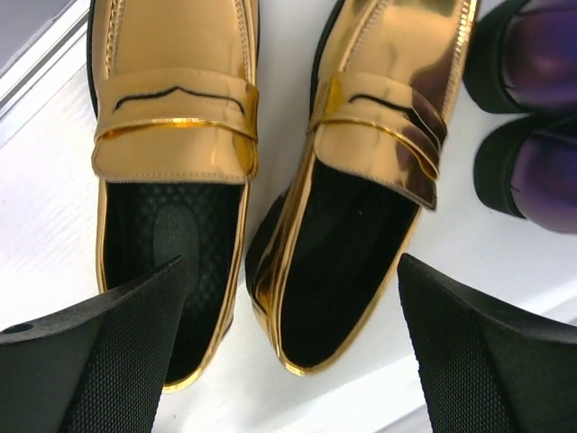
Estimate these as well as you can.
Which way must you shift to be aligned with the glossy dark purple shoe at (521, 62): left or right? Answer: right
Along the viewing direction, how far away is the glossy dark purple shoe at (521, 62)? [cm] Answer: ~20.7 cm
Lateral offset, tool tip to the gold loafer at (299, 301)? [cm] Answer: right by 0.6 cm
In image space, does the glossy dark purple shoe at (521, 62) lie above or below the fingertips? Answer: above
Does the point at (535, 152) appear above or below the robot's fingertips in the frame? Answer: above
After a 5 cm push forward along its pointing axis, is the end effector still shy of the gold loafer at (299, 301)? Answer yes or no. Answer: no
